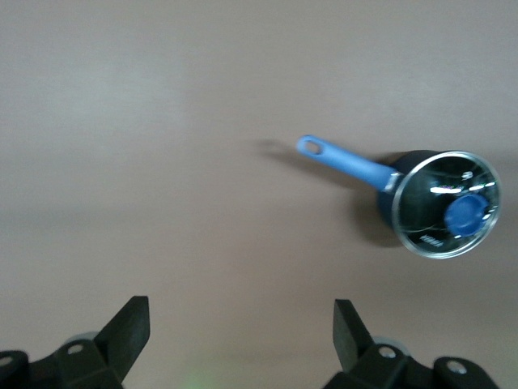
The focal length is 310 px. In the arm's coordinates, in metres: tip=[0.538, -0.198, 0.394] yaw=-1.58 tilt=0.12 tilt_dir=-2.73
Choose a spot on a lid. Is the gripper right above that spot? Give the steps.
Lid: pixel (447, 200)
Where the gripper would land: (243, 189)
Offset right in the image ≈ 0.312 m
Offset up in the image ≈ -0.012 m
Image right, in the arm's axes = (cos(yaw), sin(yaw)) = (cos(-1.58), sin(-1.58)) = (-0.009, -1.000)
Image up, in the arm's axes = (-sin(yaw), cos(yaw)) = (1.000, -0.009)
Move = offset right * image right + offset up * image up = 0.312 * (-0.009, -1.000) + (-0.012) * (1.000, -0.009) = (-0.015, -0.312) m
New position = tip + move = (0.538, -0.198) + (-0.015, -0.312) = (0.523, -0.510) m
Distance to move = sqrt((-0.015)^2 + (-0.312)^2) = 0.312 m
Lined up (within 0.02 m)? 0.312 >= 0.02, so no
